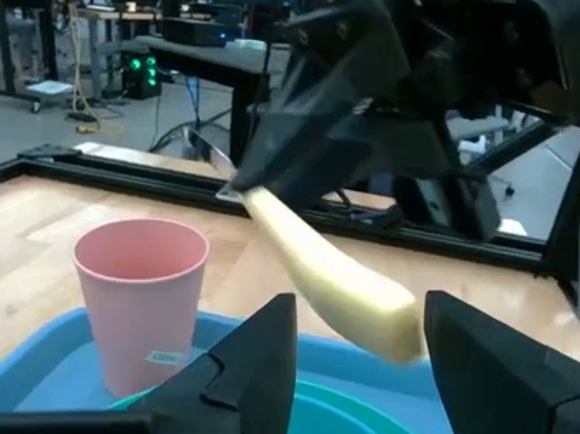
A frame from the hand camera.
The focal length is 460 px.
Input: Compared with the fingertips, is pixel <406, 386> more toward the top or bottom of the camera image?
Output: bottom
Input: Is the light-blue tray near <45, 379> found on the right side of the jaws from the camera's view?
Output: no
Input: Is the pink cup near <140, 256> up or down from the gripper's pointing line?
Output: down
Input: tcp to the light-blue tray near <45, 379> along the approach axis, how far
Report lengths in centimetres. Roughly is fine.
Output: 17
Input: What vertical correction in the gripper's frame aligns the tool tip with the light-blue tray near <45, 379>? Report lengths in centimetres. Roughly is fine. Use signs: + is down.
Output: 16
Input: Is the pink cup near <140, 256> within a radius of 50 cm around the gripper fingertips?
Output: yes
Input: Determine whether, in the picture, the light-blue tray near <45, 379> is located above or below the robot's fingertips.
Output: below
